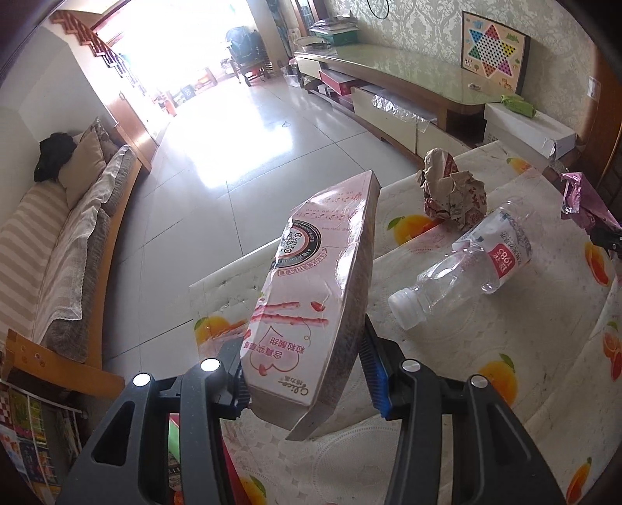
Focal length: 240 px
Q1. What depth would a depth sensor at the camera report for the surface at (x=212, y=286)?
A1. approx. 267 millimetres

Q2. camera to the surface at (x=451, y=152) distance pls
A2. approx. 618 millimetres

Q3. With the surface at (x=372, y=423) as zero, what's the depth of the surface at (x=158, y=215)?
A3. approx. 1062 millimetres

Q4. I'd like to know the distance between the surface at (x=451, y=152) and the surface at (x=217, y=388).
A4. approx. 831 millimetres

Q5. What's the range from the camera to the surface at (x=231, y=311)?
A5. approx. 243 millimetres

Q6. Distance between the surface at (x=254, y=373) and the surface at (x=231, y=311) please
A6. approx. 177 millimetres

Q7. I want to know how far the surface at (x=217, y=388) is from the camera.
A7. approx. 69 millimetres

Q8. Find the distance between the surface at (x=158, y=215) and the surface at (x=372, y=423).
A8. approx. 1506 millimetres

